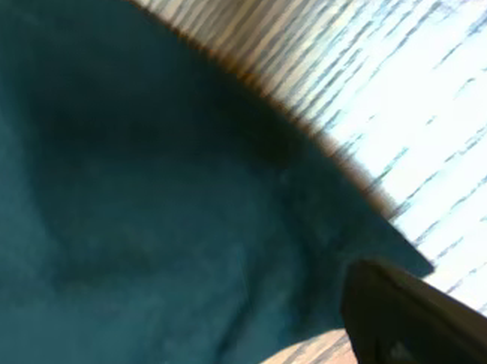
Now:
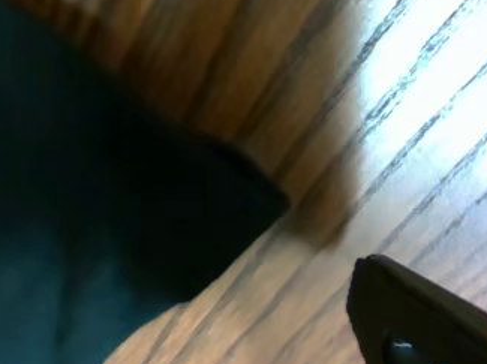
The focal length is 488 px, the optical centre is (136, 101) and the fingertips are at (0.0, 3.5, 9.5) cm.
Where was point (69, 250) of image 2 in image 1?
[253, 281]
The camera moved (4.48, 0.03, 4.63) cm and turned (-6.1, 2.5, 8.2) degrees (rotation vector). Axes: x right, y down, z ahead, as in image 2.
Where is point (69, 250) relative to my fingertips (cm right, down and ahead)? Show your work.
Same point in image 1: (253, 281)
Lens distortion: small
Corrected for the turn = (253, 281) rotated by (6.1, -2.5, -8.2) degrees = (247, 207)
Parallax in x = 247 − 69 = 178 px
Pixels from centre = 247 − 136 = 111 px
Depth = (focal length × move right − pixels from centre × move ahead) / parallax = (488 × 4.48 − 111 × 4.63) / 178 = (2186.24 − 513.93) / 178 = 1672.31 / 178 = 9.4 cm
Right of the camera = (x − centre x) × depth / focal length = (69 − 136) × 9.4 / 488 = -1.3 cm
Down from the camera = (y − centre y) × depth / focal length = (250 − 101) × 9.4 / 488 = 2.9 cm
Offset = (right, down, depth) − fingertips = (-1.3, 2.9, 9.4) − (0.0, 3.5, 9.5) = (-1.3, -0.6, -0.1) cm
Would the fingertips close on that exact spot? yes
